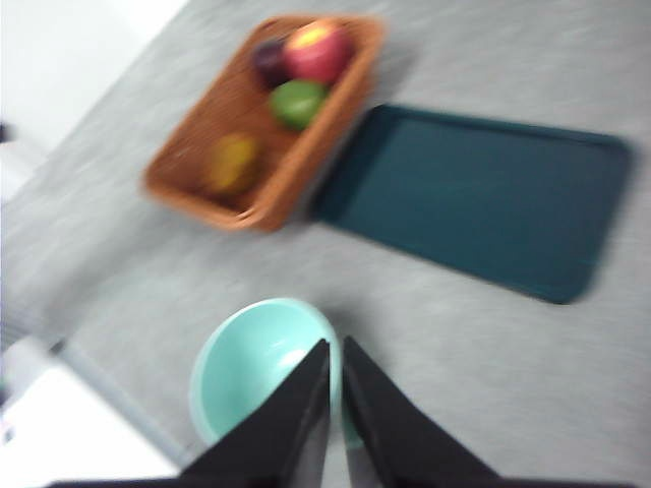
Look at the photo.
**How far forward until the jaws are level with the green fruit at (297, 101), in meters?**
0.412 m

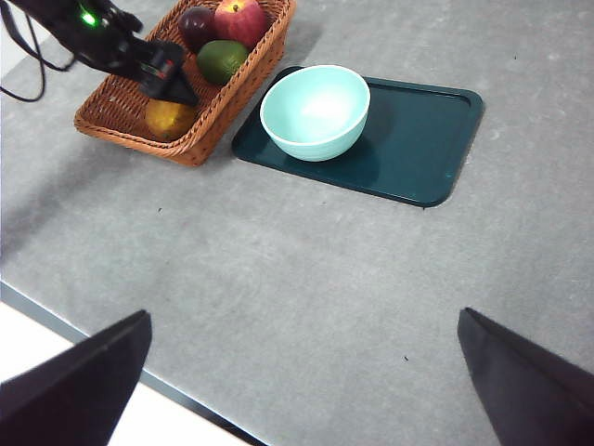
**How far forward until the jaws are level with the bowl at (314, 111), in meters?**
0.414 m

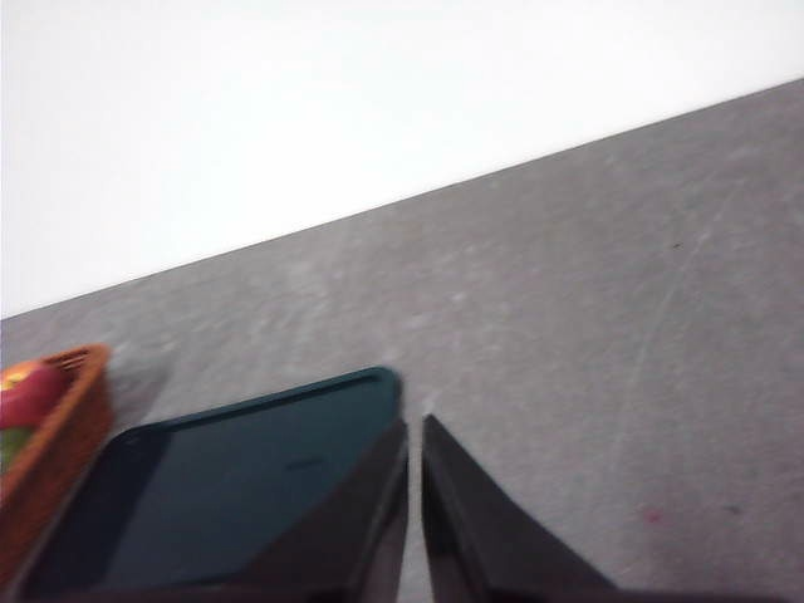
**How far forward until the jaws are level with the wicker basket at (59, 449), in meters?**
0.279 m

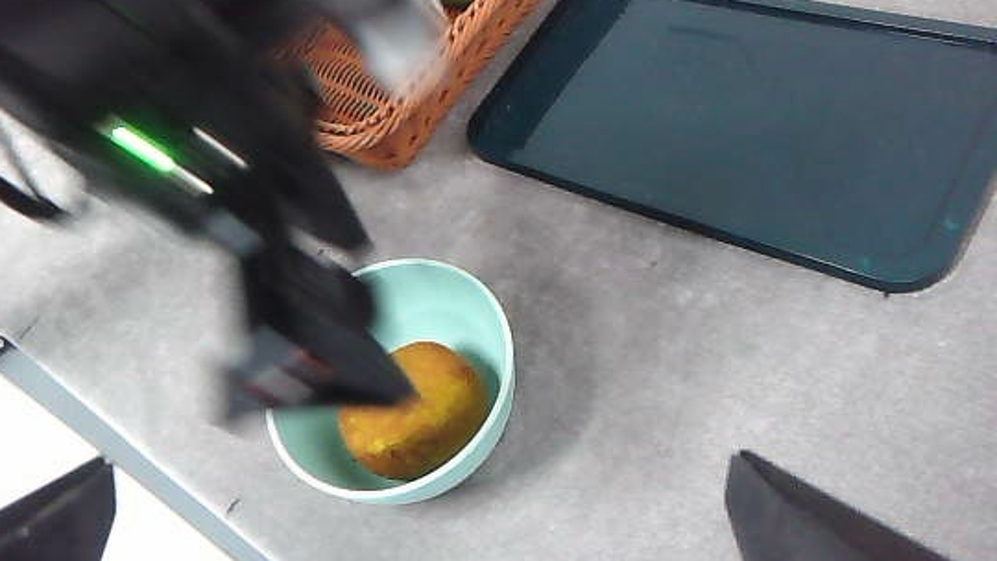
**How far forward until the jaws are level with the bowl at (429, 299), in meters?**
0.284 m

